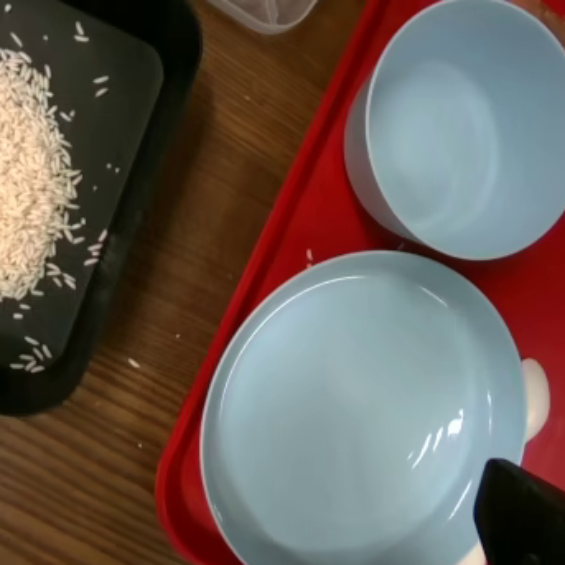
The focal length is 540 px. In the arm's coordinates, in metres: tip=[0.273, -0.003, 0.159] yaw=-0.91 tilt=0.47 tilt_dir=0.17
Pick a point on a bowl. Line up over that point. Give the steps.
Bowl: pixel (468, 114)
Where the gripper would land: (136, 351)
Error right in the picture: about 0.178 m
Error up in the picture: about 0.129 m
Picture right, in the arm's axes = (cos(yaw), sin(yaw)) = (cos(-0.91), sin(-0.91)) = (0.614, -0.790)
Picture up, in the arm's axes = (-sin(yaw), cos(yaw)) = (0.790, 0.614)
Move = error right * picture right + error up * picture up = 0.178 * (0.614, -0.790) + 0.129 * (0.790, 0.614) = (0.211, -0.061) m
Goal = tip + move = (0.273, -0.003) + (0.211, -0.061) = (0.484, -0.064) m
Length of the move = sqrt(0.211^2 + (-0.061)^2) = 0.220 m
Lined up before the move (within 0.02 m)? 0.220 >= 0.02, so no
